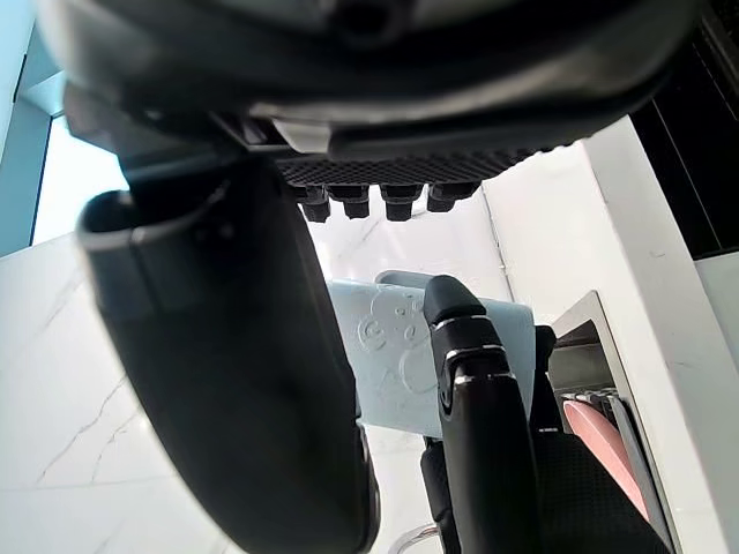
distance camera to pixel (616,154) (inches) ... 10
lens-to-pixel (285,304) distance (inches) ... 2
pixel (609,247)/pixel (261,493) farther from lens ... pixel (609,247)
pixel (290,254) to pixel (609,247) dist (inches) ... 11
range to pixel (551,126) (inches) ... 2
